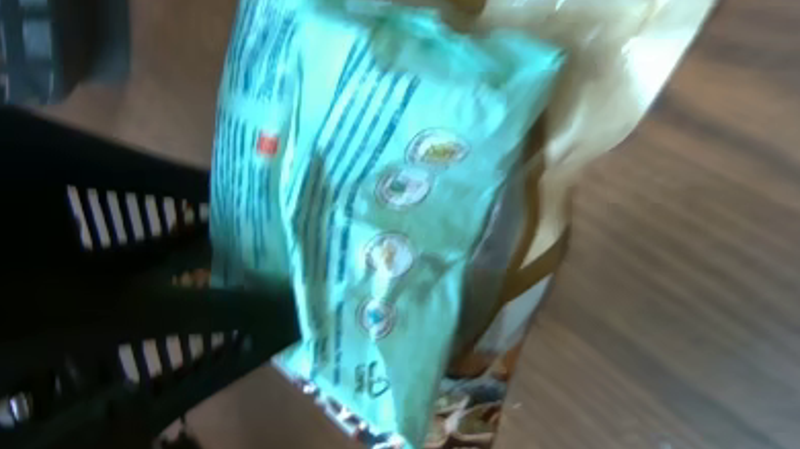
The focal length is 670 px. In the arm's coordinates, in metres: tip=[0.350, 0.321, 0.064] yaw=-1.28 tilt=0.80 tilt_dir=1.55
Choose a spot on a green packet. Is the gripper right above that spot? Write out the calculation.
Green packet: pixel (380, 107)
Spot straight below the gripper: (732, 289)
Gap right in the image ≈ -0.050 m
Gap up in the image ≈ 0.039 m
Image right, in the arm's axes = (cos(yaw), sin(yaw)) = (cos(-1.28), sin(-1.28)) = (0.287, -0.958)
Image up, in the arm's axes = (-sin(yaw), cos(yaw)) = (0.958, 0.287)
Move = gap right · image right + gap up · image up = -0.050 · (0.287, -0.958) + 0.039 · (0.958, 0.287) = (0.023, 0.059) m
Goal = tip + move = (0.350, 0.321) + (0.023, 0.059) = (0.373, 0.380) m
Distance to move = √(0.023² + 0.059²) = 0.063 m
Lined up (within 0.02 m)? 0.063 ≥ 0.02, so no
